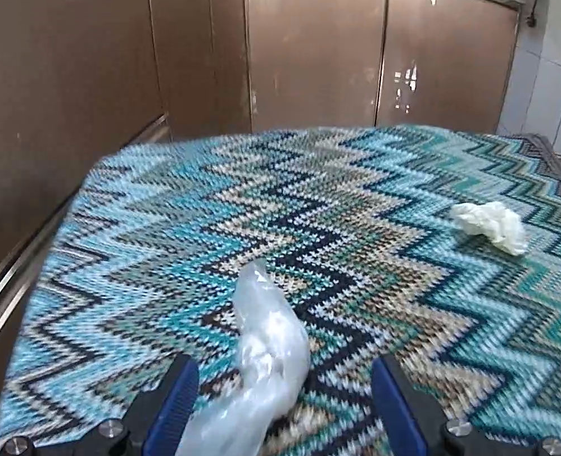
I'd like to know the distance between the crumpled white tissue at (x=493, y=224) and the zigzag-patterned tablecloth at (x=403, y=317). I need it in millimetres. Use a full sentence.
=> From the crumpled white tissue at (x=493, y=224) to the zigzag-patterned tablecloth at (x=403, y=317) it is 117 millimeters.
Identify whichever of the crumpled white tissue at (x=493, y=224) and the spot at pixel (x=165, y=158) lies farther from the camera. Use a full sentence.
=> Comparing the spot at pixel (x=165, y=158) and the crumpled white tissue at (x=493, y=224), the more distant object is the spot at pixel (x=165, y=158).
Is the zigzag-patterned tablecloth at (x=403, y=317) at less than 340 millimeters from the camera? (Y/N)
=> Y.
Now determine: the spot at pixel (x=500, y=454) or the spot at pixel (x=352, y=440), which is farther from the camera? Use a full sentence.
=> Given the spot at pixel (x=500, y=454) and the spot at pixel (x=352, y=440), the farther one from the lens is the spot at pixel (x=352, y=440).
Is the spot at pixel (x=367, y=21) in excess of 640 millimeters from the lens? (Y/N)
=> Y.
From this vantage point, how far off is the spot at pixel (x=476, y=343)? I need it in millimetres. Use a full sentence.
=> Judging by eye, the spot at pixel (x=476, y=343) is 176 millimeters from the camera.
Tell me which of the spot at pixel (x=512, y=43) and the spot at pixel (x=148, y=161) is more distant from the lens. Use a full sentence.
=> Of the spot at pixel (x=512, y=43) and the spot at pixel (x=148, y=161), the camera is farther from the spot at pixel (x=512, y=43).
